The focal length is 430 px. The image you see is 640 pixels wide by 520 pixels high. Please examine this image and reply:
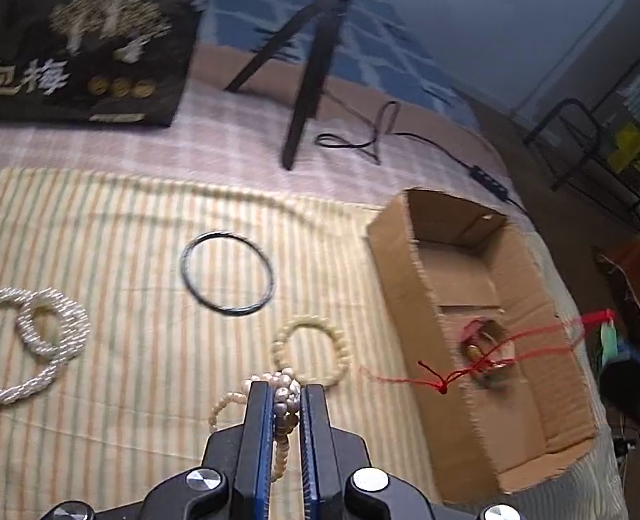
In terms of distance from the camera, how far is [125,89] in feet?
1.040

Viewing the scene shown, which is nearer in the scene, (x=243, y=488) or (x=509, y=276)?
(x=243, y=488)

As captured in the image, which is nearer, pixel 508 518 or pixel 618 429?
pixel 508 518

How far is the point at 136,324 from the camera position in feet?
0.837

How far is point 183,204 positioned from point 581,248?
68.48 inches

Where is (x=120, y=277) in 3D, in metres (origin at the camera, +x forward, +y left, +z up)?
(0.267, 0.134, -0.011)

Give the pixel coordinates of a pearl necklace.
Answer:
(3, 356)

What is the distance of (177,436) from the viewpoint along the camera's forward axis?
22.8cm

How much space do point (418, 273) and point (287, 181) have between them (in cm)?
16.2

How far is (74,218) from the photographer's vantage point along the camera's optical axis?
0.891ft

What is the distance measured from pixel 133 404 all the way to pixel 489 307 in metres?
0.353

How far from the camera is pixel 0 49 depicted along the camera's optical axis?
240 millimetres

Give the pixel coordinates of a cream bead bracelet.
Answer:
(285,405)

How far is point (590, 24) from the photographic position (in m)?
1.597

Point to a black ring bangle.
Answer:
[227, 280]

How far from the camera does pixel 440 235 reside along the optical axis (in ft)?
1.432

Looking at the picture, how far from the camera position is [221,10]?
622 millimetres

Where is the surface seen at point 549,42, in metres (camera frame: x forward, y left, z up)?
(1.713, -1.154, 1.087)

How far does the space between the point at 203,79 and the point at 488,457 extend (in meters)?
0.459

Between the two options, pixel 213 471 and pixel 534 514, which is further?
pixel 534 514
